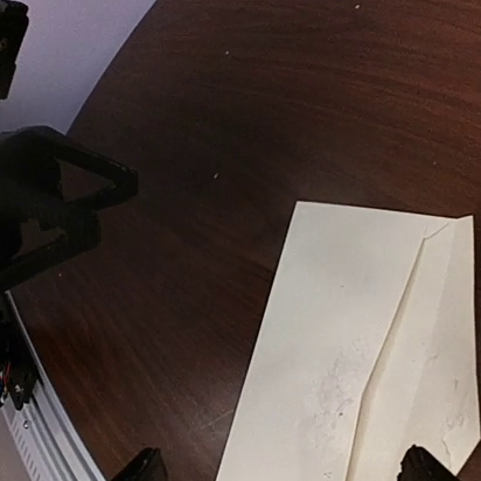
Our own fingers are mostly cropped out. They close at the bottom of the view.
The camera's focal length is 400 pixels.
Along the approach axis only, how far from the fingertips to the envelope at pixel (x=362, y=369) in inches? 4.5 in.
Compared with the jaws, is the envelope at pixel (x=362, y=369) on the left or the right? Right.
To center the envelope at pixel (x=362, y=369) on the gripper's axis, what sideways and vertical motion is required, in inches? Right 1.9 in, down 2.3 in.
